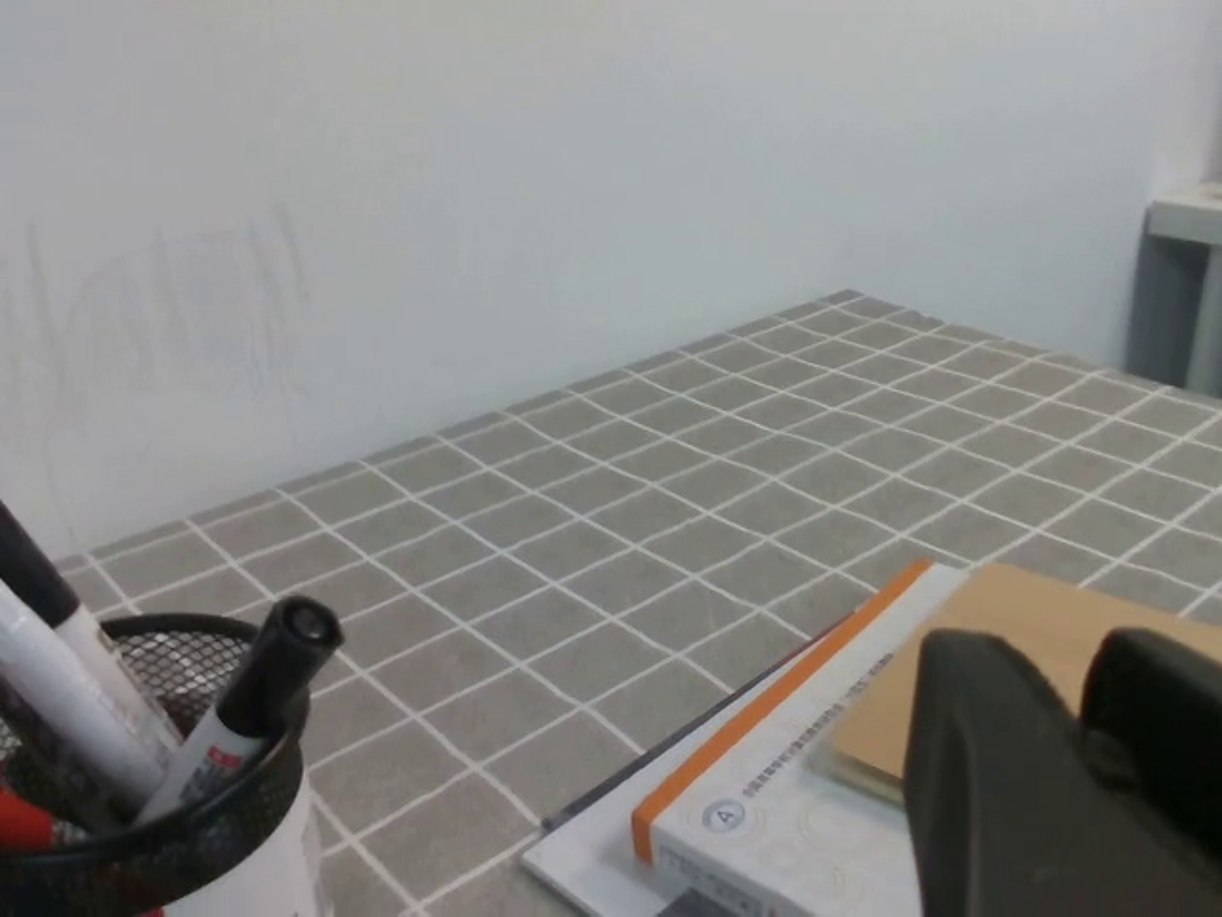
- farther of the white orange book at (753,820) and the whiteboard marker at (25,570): the white orange book
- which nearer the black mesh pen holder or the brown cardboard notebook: the black mesh pen holder
